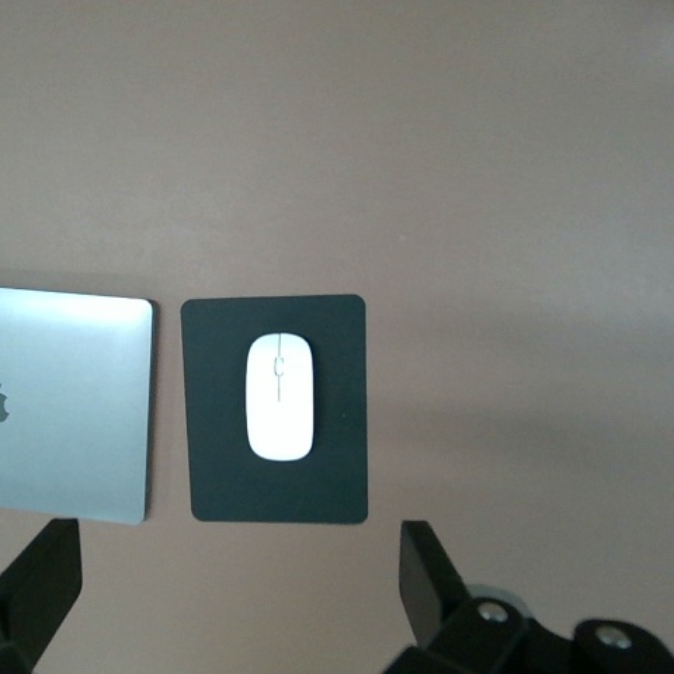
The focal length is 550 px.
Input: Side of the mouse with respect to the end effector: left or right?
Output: Right!
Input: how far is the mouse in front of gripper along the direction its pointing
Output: Around 12 inches forward.
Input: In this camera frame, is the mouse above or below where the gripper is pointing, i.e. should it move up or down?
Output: Up, toward the mouse.
